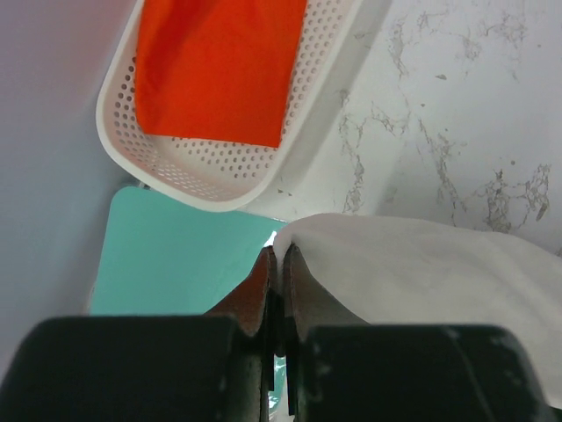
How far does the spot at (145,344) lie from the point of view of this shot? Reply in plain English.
The camera is separated from the spot at (145,344) by 3.2 centimetres.
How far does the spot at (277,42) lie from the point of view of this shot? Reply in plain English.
The camera is separated from the spot at (277,42) by 42.1 centimetres.
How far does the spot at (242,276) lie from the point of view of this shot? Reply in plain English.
The camera is separated from the spot at (242,276) by 45.0 centimetres.
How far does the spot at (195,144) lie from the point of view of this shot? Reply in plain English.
The camera is separated from the spot at (195,144) by 46.3 centimetres.
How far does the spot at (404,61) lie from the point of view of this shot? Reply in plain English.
The camera is separated from the spot at (404,61) by 40.8 centimetres.
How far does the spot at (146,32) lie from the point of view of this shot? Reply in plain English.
The camera is separated from the spot at (146,32) by 39.9 centimetres.
